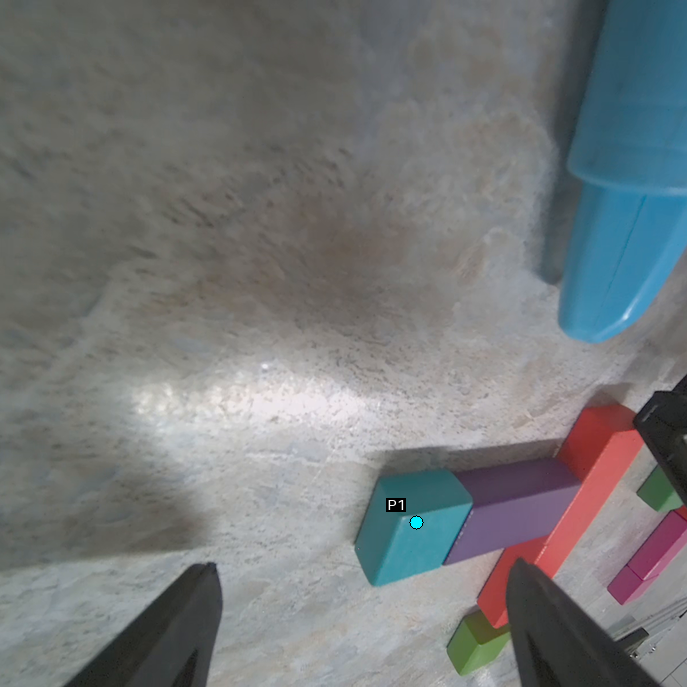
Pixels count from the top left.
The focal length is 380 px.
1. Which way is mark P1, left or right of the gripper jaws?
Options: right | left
right
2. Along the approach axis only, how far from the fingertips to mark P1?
1.7 cm.
